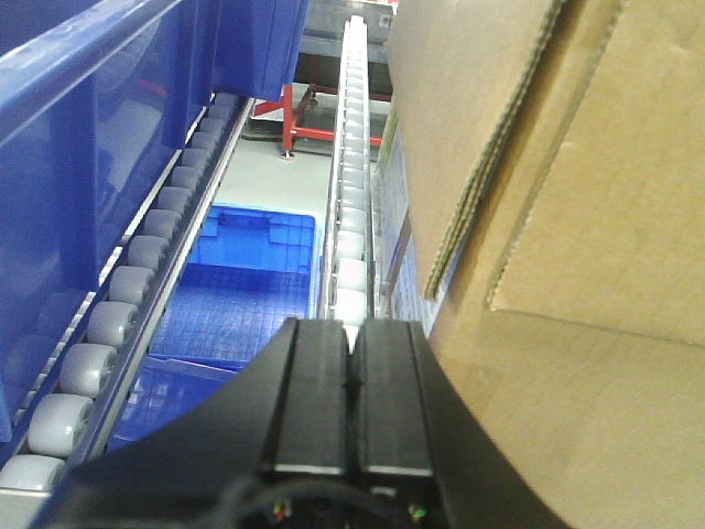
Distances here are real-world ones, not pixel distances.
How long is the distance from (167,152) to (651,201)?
1.285 feet

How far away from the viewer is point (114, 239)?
0.353 meters

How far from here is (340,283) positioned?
1.259ft

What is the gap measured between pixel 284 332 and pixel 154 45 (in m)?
0.330

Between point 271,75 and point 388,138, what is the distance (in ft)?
0.728

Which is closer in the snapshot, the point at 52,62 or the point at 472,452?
the point at 472,452

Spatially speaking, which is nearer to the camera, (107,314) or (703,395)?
(703,395)

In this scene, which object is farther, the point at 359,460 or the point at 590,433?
the point at 590,433

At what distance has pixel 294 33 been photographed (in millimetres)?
602

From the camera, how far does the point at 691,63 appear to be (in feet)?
0.462

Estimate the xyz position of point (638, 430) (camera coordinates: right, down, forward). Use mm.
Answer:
(118, 75, 216)

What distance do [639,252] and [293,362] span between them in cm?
12.4

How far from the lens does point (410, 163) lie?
29.9cm

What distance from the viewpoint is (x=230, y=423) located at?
0.073m

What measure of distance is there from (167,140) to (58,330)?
19.7 cm

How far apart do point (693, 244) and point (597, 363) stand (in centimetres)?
5.4

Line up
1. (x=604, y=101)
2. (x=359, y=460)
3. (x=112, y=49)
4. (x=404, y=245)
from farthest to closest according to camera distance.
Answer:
(x=404, y=245), (x=112, y=49), (x=604, y=101), (x=359, y=460)

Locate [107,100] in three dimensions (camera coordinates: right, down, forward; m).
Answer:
(-0.125, -0.075, 0.295)

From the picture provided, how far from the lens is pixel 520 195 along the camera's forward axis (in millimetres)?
167

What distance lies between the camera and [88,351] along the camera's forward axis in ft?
1.069

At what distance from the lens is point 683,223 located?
0.530 feet

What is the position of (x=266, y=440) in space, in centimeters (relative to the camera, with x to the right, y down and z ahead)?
(-0.9, 2.6, 7.0)

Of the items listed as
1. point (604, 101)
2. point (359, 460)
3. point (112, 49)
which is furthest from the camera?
point (112, 49)
